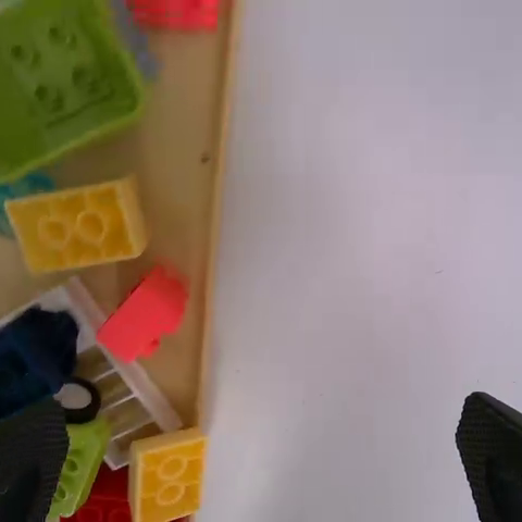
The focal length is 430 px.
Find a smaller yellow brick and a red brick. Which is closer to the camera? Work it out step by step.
Smaller yellow brick: pixel (168, 474), depth ≈ 19.7 cm
Red brick: pixel (146, 313), depth ≈ 17.4 cm
Compare the depths: 17.4 < 19.7
Closer: red brick
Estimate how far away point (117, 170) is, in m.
0.188
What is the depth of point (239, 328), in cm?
21.3
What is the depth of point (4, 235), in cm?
18.8
